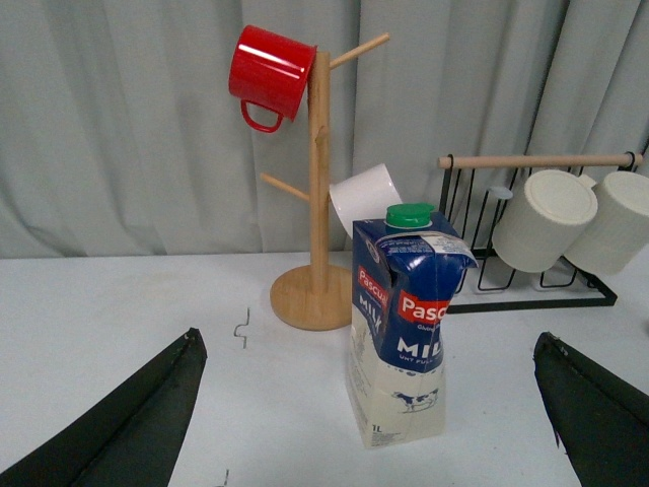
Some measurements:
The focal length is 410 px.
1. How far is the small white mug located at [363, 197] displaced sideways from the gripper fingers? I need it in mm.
32 millimetres right
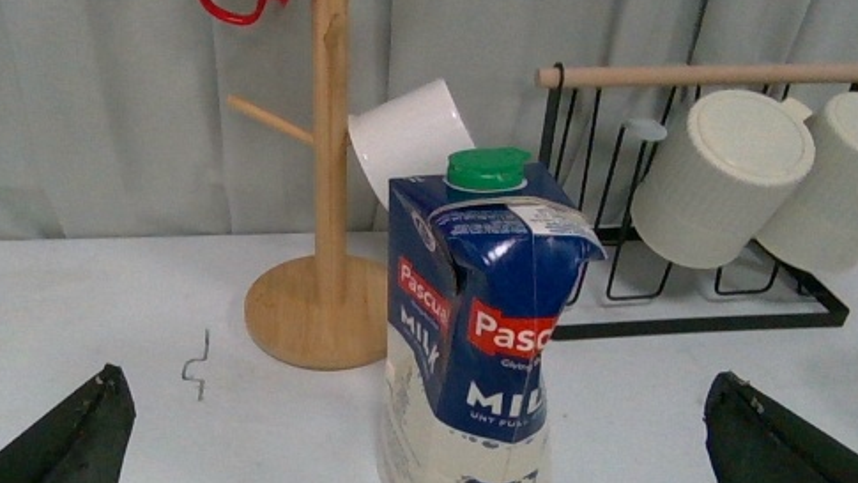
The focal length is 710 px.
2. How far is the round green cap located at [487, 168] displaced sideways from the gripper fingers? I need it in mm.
48 millimetres right
